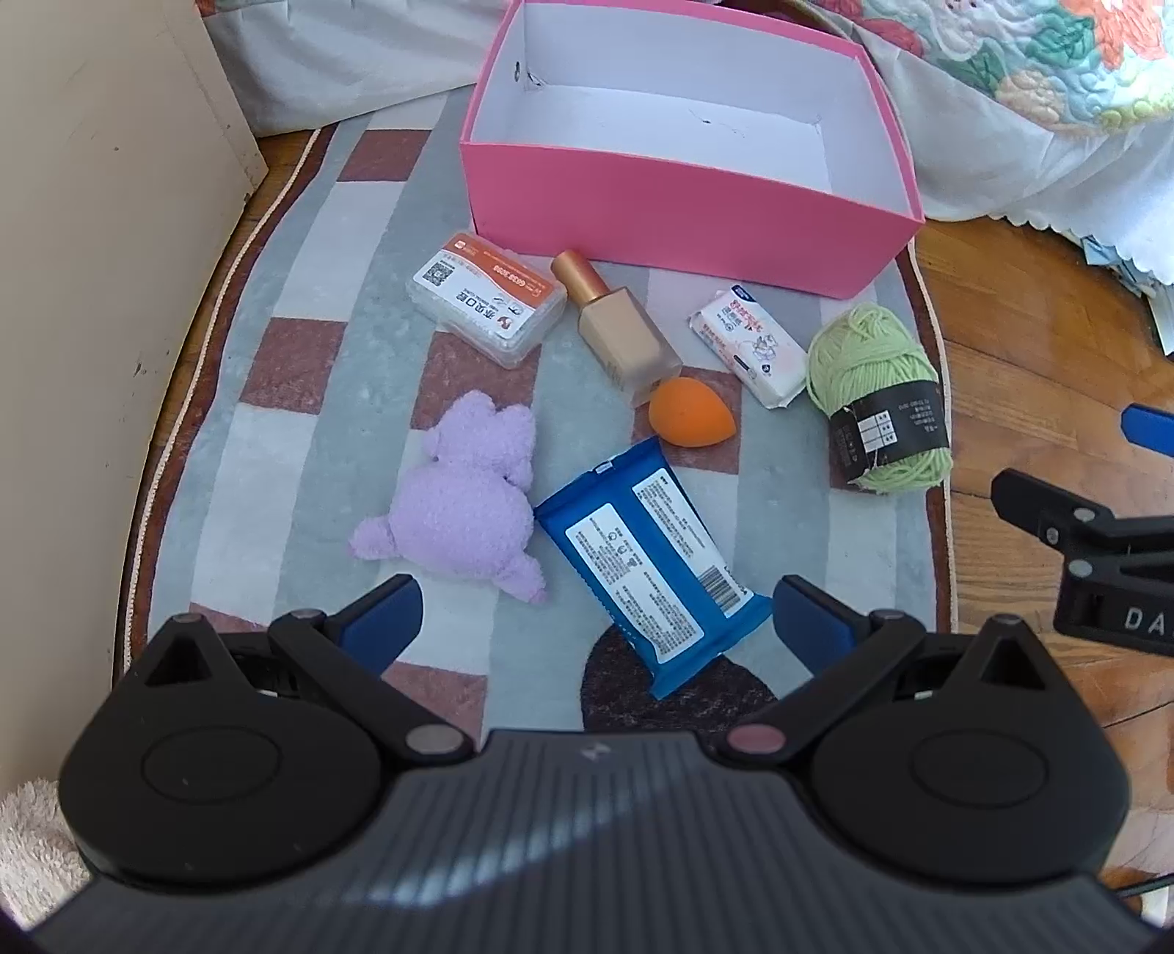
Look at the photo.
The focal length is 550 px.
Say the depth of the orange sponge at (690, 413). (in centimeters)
30.8cm from the camera.
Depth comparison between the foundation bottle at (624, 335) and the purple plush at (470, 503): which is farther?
The foundation bottle is deeper.
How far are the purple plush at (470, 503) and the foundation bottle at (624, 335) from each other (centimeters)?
Roughly 13.3cm.
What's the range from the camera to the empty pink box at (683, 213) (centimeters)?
The empty pink box at (683, 213) sits about 30.7cm away.
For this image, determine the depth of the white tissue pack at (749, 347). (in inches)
Maybe 13.2in.
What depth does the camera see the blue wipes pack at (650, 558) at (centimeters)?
29.1cm, roughly.
